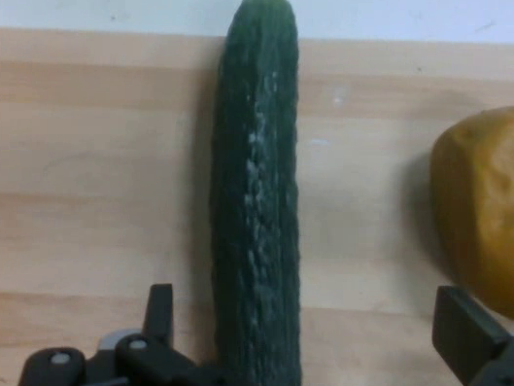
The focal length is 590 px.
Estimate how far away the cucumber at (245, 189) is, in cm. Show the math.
Real size: about 3.7 cm
Edges: (210, 190), (296, 189)
Size in the image = sqrt((296 - 210)^2 + (190 - 189)^2) = 86 px
Depth = focal length * real size / size in the image = 590 * 3.7 / 86 = 25.4 cm
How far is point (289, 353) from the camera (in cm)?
23.1
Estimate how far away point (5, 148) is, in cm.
28.8
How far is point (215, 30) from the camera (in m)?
0.30
